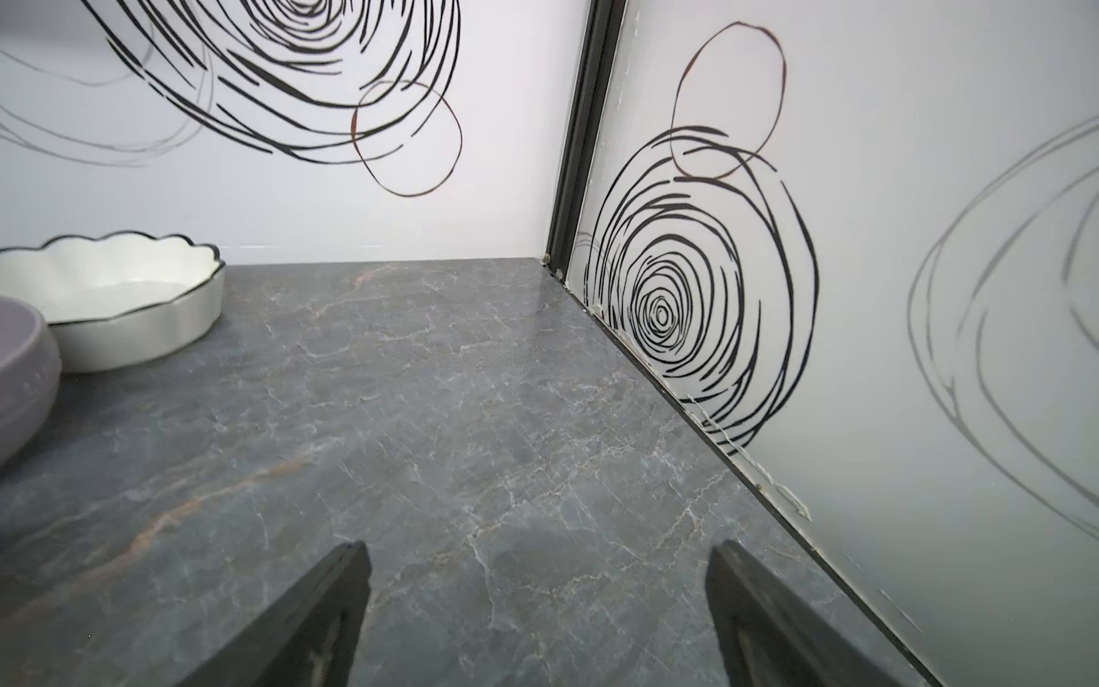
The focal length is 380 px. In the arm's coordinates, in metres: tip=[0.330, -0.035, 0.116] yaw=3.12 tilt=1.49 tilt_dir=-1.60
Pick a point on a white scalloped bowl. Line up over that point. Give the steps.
White scalloped bowl: pixel (114, 297)
Spot straight below the gripper: below the picture
Gap right in the picture ≈ -0.339 m
Gap up in the picture ≈ 0.224 m
Picture right, in the arm's axes = (cos(yaw), sin(yaw)) = (cos(3.12), sin(3.12)) = (-1.000, 0.022)
Picture up, in the arm's axes = (-sin(yaw), cos(yaw)) = (-0.022, -1.000)
Move = gap right · picture right + gap up · picture up = -0.339 · (-1.000, 0.022) + 0.224 · (-0.022, -1.000) = (0.334, -0.231) m
Target = tip + move = (0.330, -0.035) + (0.334, -0.231) = (0.664, -0.266) m
Distance to move = √(0.334² + (-0.231)²) = 0.406 m
Lined up already (within 0.02 m)? 0.406 ≥ 0.02, so no
